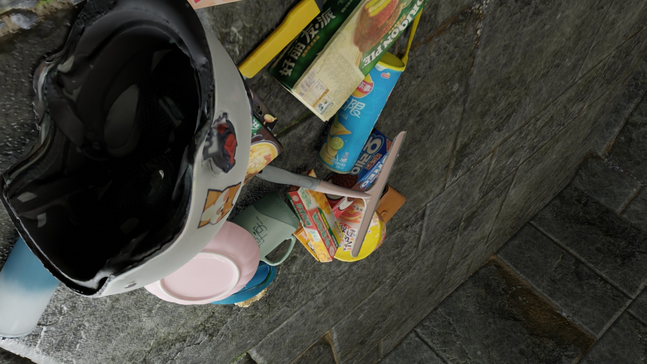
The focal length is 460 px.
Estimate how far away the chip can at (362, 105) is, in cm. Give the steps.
Opposite edges: (390, 52), (329, 170)
Real size parallel to the image plane ≈ 22.3 cm
Apparent size = √((390 − 329)² + (170 − 52)²) = 133 px
Depth = focal length × real size / apparent size = 460 × 22.3 / 133 = 77.1 cm
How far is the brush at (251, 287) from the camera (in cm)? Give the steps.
Opposite edges: (211, 303), (276, 267)
Real size parallel to the image plane ≈ 13.6 cm
Apparent size = √((276 − 211)² + (303 − 267)²) = 74 px
Depth = focal length × real size / apparent size = 460 × 13.6 / 74 = 84.5 cm
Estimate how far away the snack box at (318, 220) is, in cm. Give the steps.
Opposite edges: (297, 187), (330, 261)
Real size parallel to the image plane ≈ 14.9 cm
Apparent size = √((330 − 297)² + (261 − 187)²) = 81 px
Depth = focal length × real size / apparent size = 460 × 14.9 / 81 = 84.6 cm
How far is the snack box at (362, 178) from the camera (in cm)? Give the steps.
Opposite edges: (389, 140), (329, 203)
Real size parallel to the image plane ≈ 17.6 cm
Apparent size = √((389 − 329)² + (203 − 140)²) = 87 px
Depth = focal length × real size / apparent size = 460 × 17.6 / 87 = 93.1 cm
